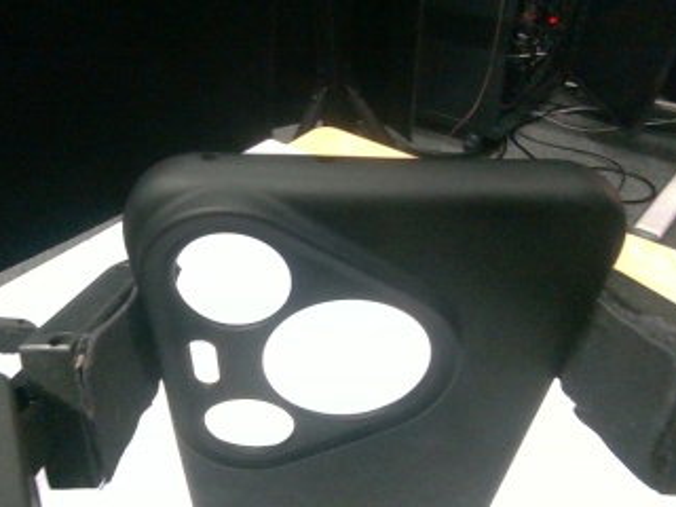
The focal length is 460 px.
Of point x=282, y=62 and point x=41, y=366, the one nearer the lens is point x=41, y=366.
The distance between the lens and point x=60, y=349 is 6.1 cm.
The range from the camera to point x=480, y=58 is 139.2 cm.
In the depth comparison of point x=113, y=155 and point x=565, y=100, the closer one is point x=113, y=155.
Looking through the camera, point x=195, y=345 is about 7.8 cm away.
